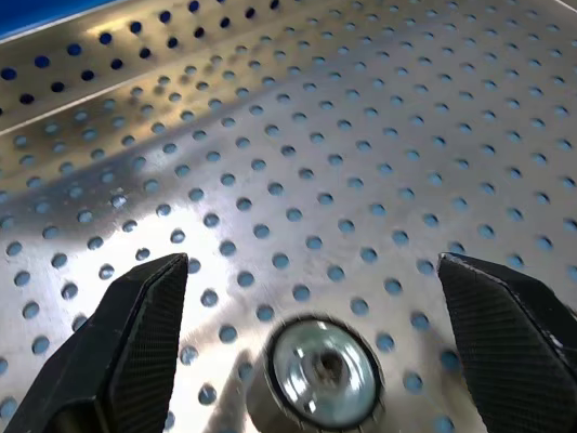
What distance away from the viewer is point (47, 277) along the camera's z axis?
0.153 m

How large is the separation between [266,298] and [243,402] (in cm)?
3.6

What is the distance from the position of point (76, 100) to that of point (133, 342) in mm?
176

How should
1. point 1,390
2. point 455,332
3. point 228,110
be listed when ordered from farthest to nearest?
point 228,110 > point 1,390 > point 455,332

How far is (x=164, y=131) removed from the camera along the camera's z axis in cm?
19.6

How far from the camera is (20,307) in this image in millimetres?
145

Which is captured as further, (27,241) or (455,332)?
(27,241)

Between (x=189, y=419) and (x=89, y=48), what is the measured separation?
0.541 feet

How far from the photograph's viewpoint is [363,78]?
217mm

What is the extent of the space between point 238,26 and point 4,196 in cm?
14.4

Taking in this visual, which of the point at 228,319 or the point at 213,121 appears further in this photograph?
the point at 213,121

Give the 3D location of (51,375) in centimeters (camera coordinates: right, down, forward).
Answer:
(-3.5, 2.3, 6.0)

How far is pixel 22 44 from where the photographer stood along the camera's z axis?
0.558ft

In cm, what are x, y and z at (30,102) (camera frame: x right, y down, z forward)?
(-12.2, -5.4, 19.3)

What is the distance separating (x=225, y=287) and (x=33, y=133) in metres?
0.123

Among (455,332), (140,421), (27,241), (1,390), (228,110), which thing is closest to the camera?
(140,421)

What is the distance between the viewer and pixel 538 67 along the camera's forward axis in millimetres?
226

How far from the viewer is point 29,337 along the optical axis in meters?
0.140

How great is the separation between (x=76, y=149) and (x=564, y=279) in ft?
0.681

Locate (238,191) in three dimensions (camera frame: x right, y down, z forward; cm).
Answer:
(-2.1, -1.0, 17.8)

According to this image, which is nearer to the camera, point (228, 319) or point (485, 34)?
point (228, 319)

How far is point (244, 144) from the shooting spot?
194 millimetres

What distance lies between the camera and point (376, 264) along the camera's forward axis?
0.531ft
